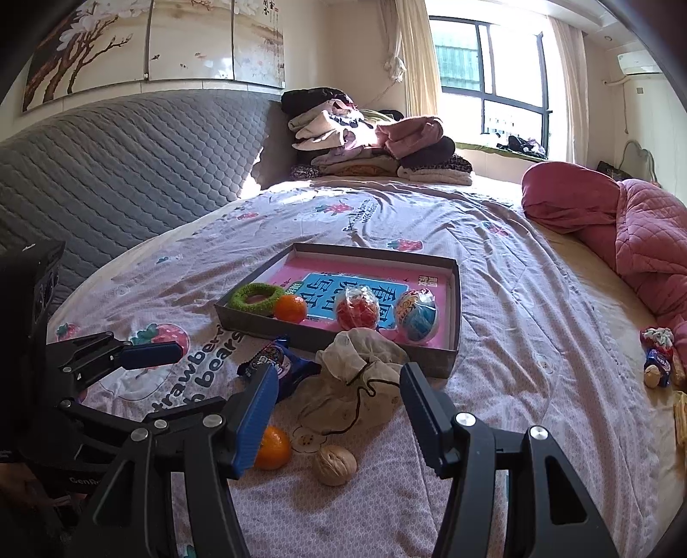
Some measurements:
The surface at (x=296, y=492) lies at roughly 16.1 cm from the camera.
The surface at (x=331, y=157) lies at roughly 129.4 cm from the camera.
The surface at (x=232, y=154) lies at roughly 97.9 cm from the camera.
